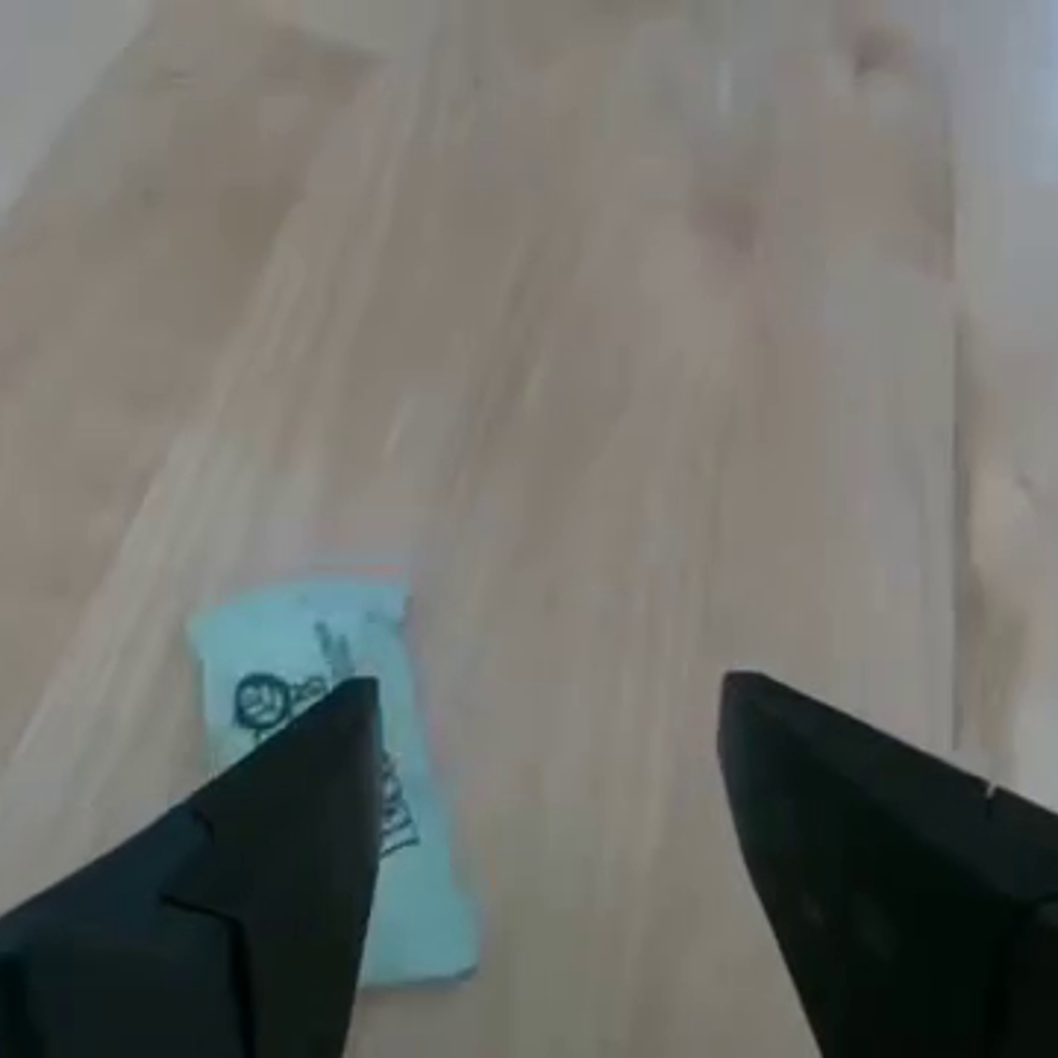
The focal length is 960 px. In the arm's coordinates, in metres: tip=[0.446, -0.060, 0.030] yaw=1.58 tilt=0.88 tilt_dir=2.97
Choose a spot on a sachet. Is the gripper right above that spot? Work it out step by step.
Sachet: pixel (424, 877)
Where the gripper would land: (487, 772)
Offset right in the picture ≈ -0.008 m
Offset up in the picture ≈ -0.014 m
Picture right, in the arm's axes = (cos(yaw), sin(yaw)) = (cos(1.58), sin(1.58)) = (-0.009, 1.000)
Picture up, in the arm's axes = (-sin(yaw), cos(yaw)) = (-1.000, -0.009)
Move = offset right × picture right + offset up × picture up = -0.008 × (-0.009, 1.000) + (-0.014) × (-1.000, -0.009) = (0.014, -0.008) m
New position = tip + move = (0.446, -0.060) + (0.014, -0.008) = (0.460, -0.068) m
Length of the move = √(0.014² + (-0.008)²) = 0.016 m
Lined up (within 0.02 m)? 0.016 < 0.02, so yes
